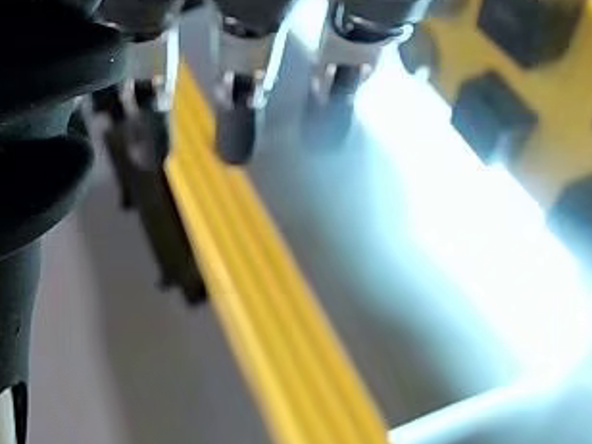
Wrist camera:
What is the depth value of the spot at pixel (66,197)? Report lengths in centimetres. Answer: 6.5
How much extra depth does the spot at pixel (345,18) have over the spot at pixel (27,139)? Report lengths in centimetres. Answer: 7.5
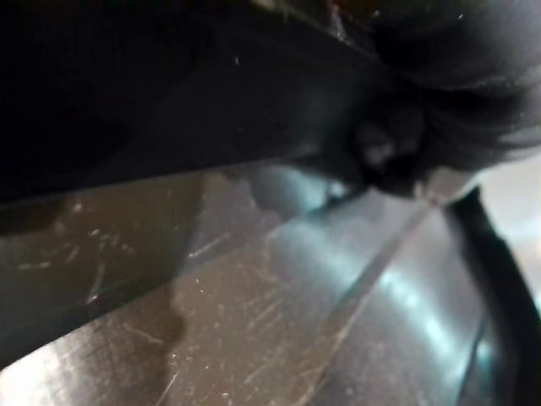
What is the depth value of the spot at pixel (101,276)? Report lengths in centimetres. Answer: 8.2
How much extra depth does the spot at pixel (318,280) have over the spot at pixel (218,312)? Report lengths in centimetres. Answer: 4.3
